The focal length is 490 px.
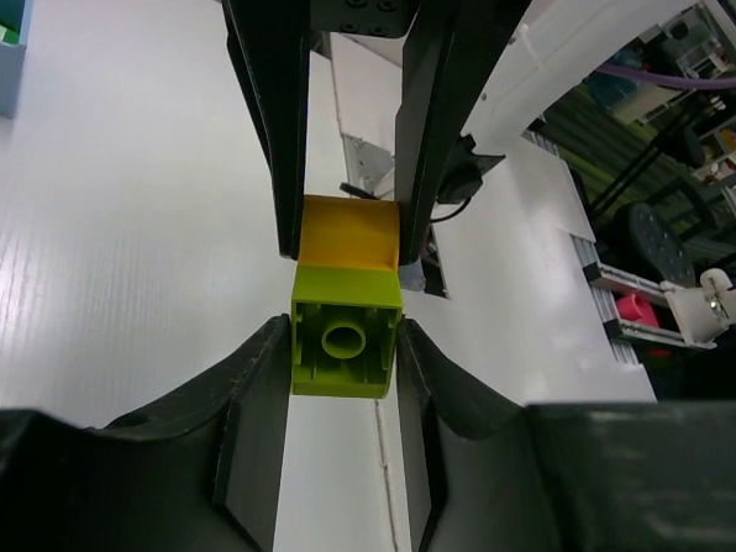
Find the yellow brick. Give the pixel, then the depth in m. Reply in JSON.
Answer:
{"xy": [351, 232], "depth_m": 0.154}

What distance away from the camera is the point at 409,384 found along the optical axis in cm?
10.7

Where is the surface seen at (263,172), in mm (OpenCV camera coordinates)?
(-107, -107, 496)

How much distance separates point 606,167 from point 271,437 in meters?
3.92

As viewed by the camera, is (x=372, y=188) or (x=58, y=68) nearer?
(x=58, y=68)

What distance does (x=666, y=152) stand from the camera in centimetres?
267.9

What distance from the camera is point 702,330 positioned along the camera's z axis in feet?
3.14

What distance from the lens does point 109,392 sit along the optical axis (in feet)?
1.06

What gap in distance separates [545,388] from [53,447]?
65.8 centimetres

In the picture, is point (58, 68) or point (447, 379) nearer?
point (447, 379)

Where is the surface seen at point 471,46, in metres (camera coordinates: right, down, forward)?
(0.025, -0.056, 0.116)

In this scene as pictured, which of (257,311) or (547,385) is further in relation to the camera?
(547,385)

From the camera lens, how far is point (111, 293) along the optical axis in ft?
1.15

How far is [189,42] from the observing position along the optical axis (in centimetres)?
51.1

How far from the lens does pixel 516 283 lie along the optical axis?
0.70 metres

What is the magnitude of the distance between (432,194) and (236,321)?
0.30 metres

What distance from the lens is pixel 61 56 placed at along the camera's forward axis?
409 mm
